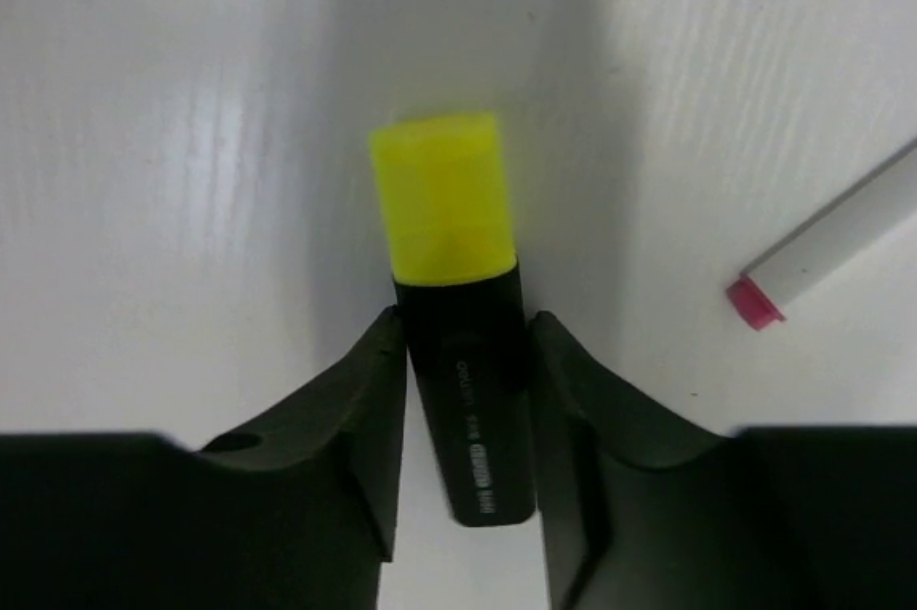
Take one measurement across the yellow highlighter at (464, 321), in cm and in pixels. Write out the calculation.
Actual span ≈ 2.5 cm
Endpoints: (406, 330), (521, 314)
Span in pixels = √((521 - 406)² + (330 - 314)²) = 116 px
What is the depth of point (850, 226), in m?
0.132
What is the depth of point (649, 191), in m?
0.134
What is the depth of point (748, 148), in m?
0.130
